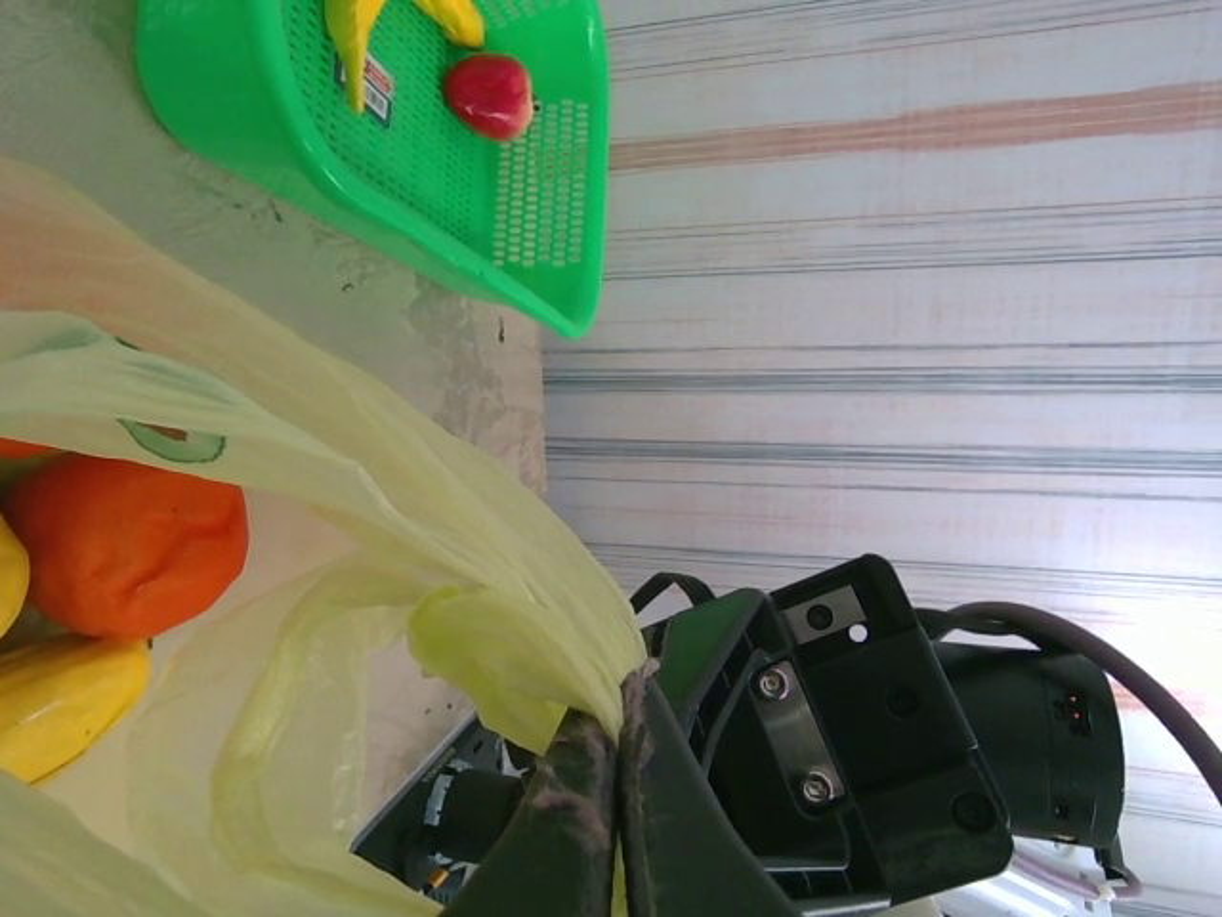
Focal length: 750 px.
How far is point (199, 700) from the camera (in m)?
0.334
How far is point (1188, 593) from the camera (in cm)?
67.4
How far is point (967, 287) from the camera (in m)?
0.679
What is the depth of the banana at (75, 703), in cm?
25.2
